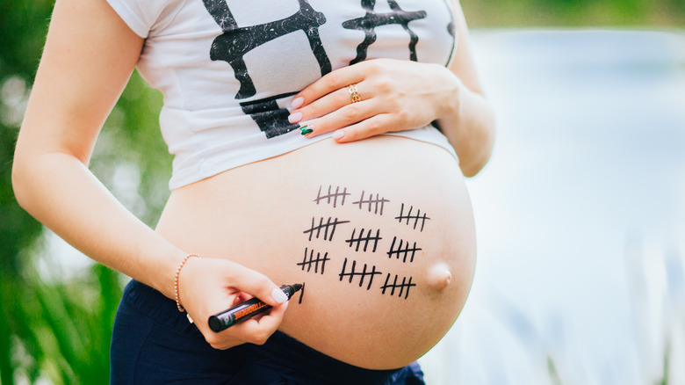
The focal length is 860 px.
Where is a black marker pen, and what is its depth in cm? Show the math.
Pixel: (246, 310)
Edge pixels: (209, 326), (301, 285)
Apparent span = √((301 - 209)² + (326 - 285)²) = 101 px
True span ≈ 10.4 cm
Depth = focal length × true span / apparent span = 860 × 10.4 / 101 = 88.6 cm
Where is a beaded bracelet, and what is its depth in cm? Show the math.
Pixel: (176, 280)
Edge pixels: (178, 310), (188, 254)
Apparent span = √((188 - 178)² + (310 - 254)²) = 57 px
True span ≈ 6.6 cm
Depth = focal length × true span / apparent span = 860 × 6.6 / 57 = 99.6 cm
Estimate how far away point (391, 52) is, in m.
1.114
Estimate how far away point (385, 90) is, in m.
1.067
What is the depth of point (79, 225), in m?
0.970
